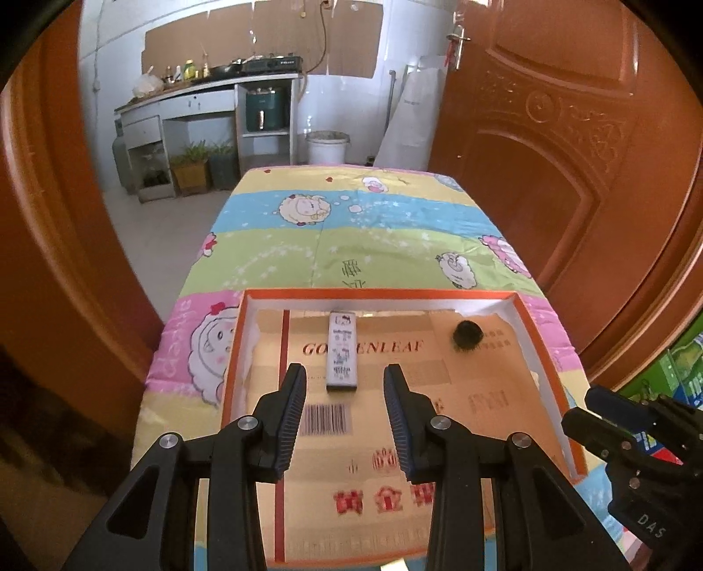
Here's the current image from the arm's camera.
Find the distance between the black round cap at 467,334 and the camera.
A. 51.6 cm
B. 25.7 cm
B
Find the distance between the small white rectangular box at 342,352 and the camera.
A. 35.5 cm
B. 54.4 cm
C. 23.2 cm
C
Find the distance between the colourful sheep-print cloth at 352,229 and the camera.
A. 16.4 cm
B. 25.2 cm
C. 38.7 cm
C
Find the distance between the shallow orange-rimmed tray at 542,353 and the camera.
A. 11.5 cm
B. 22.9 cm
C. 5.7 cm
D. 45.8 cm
B
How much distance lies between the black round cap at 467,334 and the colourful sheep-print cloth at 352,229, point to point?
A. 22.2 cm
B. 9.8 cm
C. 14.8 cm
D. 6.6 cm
A
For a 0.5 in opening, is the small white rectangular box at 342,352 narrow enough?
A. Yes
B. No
B
